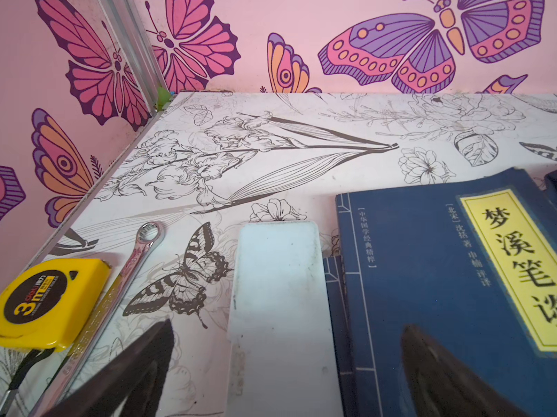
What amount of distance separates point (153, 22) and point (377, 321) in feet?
1.573

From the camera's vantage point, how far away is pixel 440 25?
321mm

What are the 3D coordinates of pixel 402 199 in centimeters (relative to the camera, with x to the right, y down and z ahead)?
(9.8, -0.7, 18.3)

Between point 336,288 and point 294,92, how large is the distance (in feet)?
1.150

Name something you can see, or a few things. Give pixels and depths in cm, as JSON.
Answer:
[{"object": "white slab", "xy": [278, 281], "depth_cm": 15.6}, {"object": "book", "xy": [434, 270], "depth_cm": 14.5}]

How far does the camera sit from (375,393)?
0.380 ft

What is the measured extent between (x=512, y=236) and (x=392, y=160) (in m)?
0.136

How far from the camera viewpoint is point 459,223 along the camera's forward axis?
6.36 inches

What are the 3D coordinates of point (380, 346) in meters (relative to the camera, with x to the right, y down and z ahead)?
(0.055, 0.070, 0.127)

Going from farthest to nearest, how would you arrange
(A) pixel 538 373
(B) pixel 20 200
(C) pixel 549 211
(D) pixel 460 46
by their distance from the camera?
(D) pixel 460 46 → (B) pixel 20 200 → (C) pixel 549 211 → (A) pixel 538 373

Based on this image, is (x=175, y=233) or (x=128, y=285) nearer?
(x=128, y=285)

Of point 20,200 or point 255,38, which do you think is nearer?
point 20,200

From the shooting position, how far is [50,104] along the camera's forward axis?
0.280 m

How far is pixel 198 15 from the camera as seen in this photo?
354 mm

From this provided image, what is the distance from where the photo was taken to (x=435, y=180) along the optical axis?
0.239 m

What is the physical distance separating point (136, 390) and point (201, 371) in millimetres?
94

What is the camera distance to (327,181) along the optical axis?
25.0 centimetres

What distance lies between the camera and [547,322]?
12.0cm
